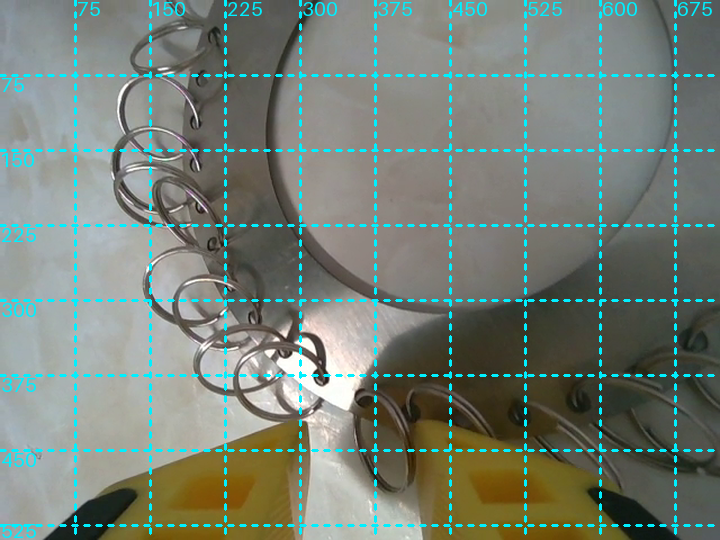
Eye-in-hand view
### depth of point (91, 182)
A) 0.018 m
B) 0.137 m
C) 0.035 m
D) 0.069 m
B

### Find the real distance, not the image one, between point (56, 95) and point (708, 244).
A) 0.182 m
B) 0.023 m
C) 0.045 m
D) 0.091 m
A

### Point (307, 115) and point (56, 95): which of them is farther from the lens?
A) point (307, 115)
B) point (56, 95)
B

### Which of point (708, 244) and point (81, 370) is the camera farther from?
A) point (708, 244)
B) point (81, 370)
B

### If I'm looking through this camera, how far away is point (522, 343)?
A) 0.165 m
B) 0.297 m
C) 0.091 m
C

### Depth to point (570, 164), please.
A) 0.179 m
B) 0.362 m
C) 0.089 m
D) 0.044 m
C

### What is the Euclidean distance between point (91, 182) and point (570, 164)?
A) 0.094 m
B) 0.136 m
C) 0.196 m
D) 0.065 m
B

